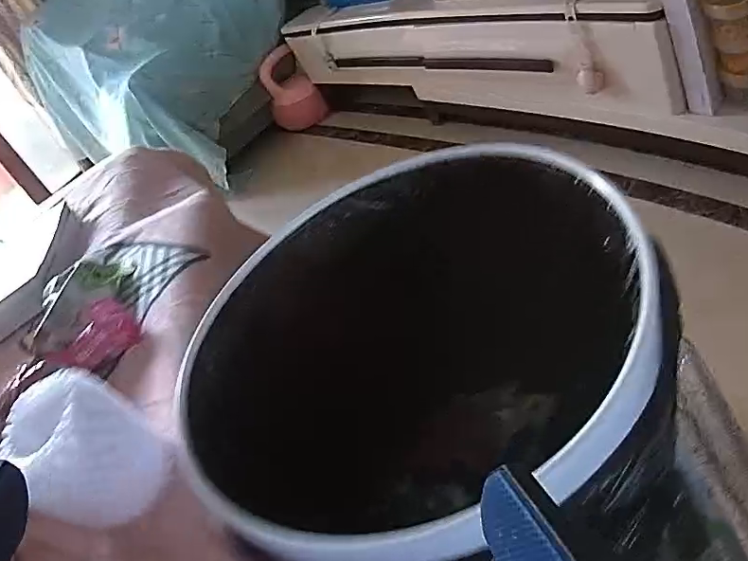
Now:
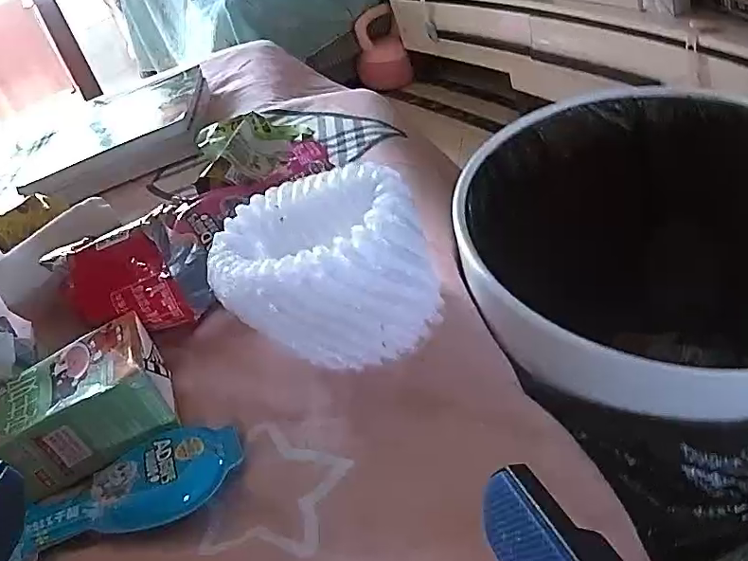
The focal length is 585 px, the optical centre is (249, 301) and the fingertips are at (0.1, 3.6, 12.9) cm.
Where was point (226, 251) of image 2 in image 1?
[11, 444]
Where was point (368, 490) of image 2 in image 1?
out of view
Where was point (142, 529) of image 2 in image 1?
out of view
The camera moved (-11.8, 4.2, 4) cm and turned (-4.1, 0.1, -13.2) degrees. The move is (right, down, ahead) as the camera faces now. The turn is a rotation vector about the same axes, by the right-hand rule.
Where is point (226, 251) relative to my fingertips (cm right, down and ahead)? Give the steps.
Match in image 1: (11, 444)
Lens distortion: too large to triangulate
Depth by eye ≈ 22.1 cm
Right of the camera = (x - centre x) · depth / focal length = (226 - 249) · 22.1 / 585 = -0.9 cm
Down from the camera = (y - centre y) · depth / focal length = (251 - 301) · 22.1 / 585 = -1.9 cm
Offset = (right, down, depth) - fingertips = (-0.9, -1.9, 22.1) - (0.1, 3.6, 12.9) = (-1.0, -5.5, 9.2) cm
If I closed now, would that point be between the fingertips? no
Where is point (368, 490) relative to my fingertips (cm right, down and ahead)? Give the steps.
Match in image 1: out of view, so can't triangulate
Depth by eye ≈ 17.3 cm
Right of the camera ≈ 3.7 cm
Down from the camera ≈ 5.9 cm
Offset = (right, down, depth) - fingertips = (3.7, 5.9, 17.3) - (0.1, 3.6, 12.9) = (3.6, 2.3, 4.4) cm
If I closed now, would that point be between the fingertips? no
